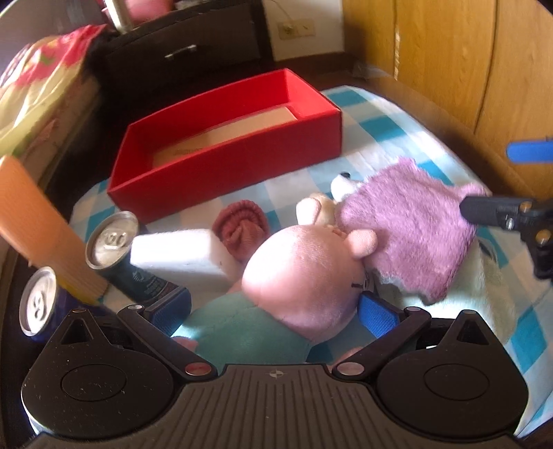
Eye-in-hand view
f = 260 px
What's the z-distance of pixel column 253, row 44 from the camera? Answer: Close to 24.2 in.
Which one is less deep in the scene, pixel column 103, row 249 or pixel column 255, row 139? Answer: Pixel column 103, row 249 sits closer.
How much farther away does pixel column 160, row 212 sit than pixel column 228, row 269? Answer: It's 4.5 in farther away.
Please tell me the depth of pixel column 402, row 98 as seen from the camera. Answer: I'd estimate 31.3 in.
